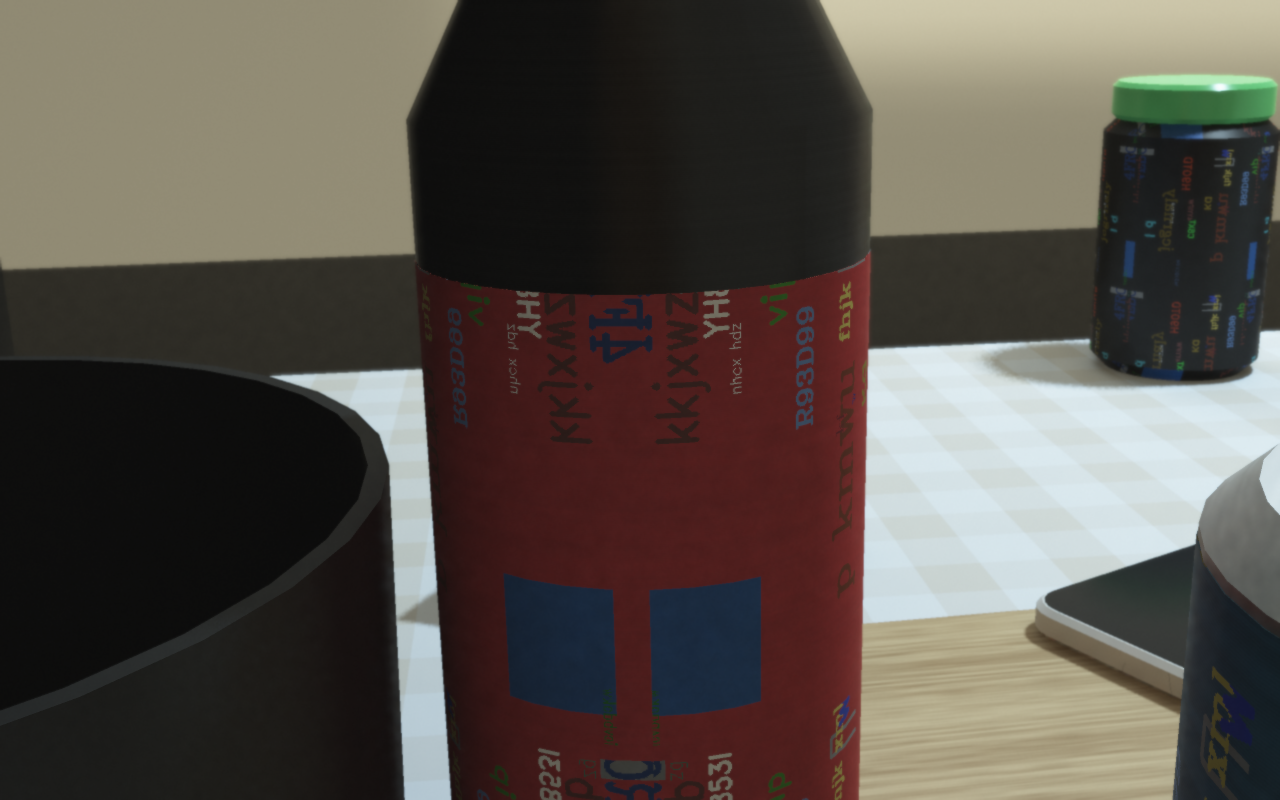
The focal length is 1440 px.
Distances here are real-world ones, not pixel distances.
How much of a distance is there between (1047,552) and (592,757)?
9.71 inches

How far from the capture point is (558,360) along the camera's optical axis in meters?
0.187

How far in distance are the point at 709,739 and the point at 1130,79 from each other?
1.537 ft

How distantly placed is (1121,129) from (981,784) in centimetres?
36.0

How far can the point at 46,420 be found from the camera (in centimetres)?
27.3

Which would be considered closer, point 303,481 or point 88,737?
point 88,737

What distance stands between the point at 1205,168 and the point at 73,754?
1.686ft

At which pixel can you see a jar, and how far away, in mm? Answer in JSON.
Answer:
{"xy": [1184, 225], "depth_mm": 564}

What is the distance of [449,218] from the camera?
192mm

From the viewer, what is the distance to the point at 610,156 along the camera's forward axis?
178 millimetres

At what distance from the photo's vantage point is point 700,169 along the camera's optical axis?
0.589 feet

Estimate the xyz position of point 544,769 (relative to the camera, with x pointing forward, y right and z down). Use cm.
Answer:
(20.6, -1.4, 5.3)

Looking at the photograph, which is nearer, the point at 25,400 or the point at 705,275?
the point at 705,275

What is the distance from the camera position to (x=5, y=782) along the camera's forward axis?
0.445 ft

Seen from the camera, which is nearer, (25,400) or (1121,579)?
(25,400)

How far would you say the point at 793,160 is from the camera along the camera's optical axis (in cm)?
18.5

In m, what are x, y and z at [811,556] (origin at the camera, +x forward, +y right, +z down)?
(0.202, 0.024, 0.022)

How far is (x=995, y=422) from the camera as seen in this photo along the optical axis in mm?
538
